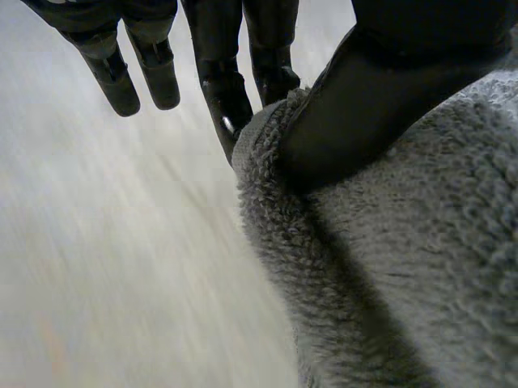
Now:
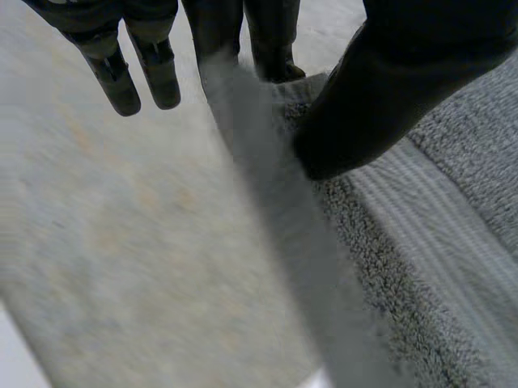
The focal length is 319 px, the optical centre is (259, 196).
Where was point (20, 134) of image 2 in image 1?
out of view
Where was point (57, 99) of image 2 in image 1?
[34, 307]
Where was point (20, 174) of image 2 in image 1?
out of view
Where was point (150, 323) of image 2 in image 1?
out of view
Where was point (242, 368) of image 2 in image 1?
out of view
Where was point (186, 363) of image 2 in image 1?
out of view
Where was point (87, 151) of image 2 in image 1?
[60, 363]
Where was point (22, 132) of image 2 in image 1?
out of view
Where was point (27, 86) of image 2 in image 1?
[5, 299]
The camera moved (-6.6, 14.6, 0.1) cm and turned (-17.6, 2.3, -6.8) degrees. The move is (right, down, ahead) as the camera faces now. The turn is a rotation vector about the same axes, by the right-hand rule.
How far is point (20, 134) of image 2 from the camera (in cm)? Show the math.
In image 1: out of view, so can't triangulate
Estimated depth: about 53.4 cm
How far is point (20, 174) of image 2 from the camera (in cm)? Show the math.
In image 1: out of view, so can't triangulate
Estimated depth: about 52.6 cm
